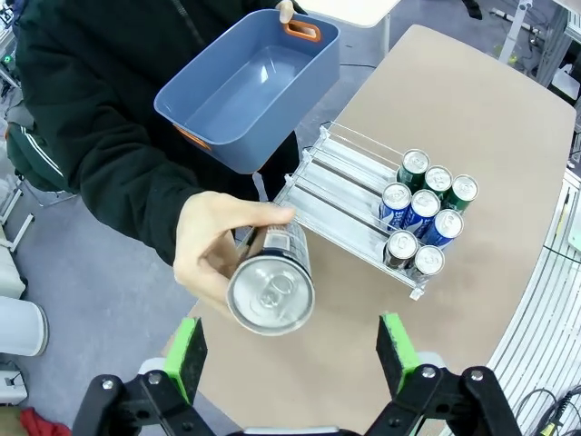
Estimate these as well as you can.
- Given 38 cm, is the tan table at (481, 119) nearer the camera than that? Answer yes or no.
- no
